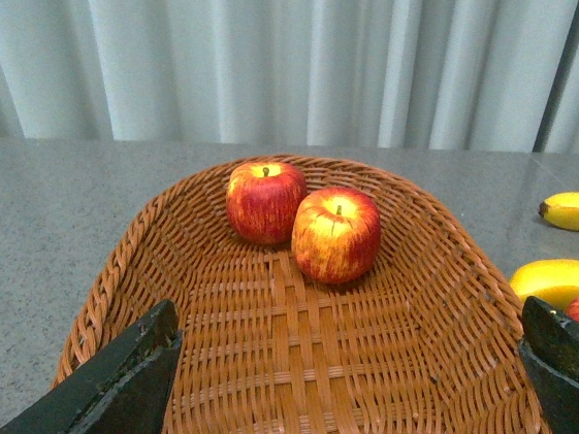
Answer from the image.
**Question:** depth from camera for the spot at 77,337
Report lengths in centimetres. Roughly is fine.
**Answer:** 21

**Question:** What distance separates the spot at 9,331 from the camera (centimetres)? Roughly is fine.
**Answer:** 30

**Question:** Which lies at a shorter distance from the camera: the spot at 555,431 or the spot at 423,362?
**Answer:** spot at 555,431

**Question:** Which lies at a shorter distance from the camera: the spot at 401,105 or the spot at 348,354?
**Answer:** spot at 348,354

